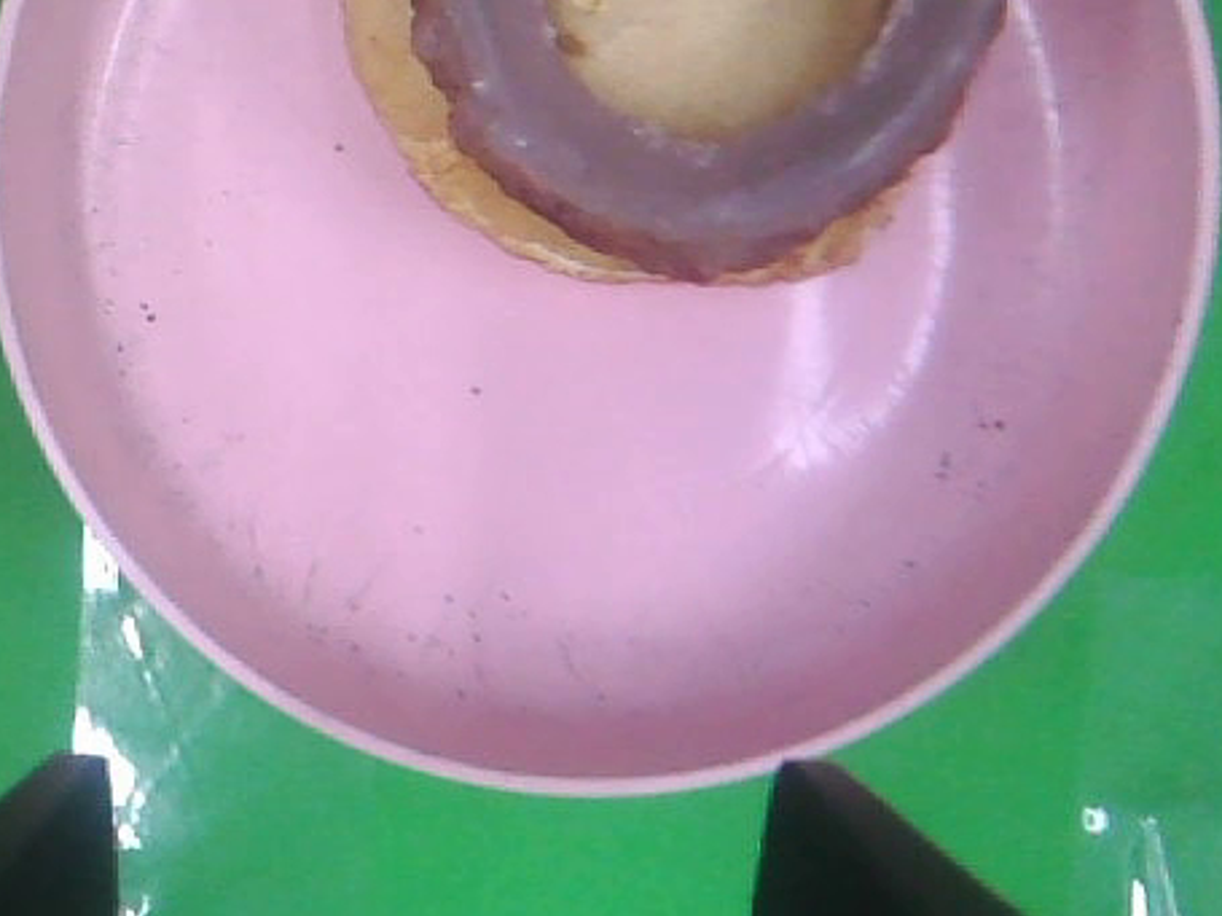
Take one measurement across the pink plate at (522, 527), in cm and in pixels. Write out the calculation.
Actual size ≈ 20.1 cm
Edges: (6, 351), (1188, 351)
Size in the image = 1188 − 6 = 1182 px
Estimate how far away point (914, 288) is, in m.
0.255
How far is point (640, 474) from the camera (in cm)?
25.8
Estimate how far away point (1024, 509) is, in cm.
25.1
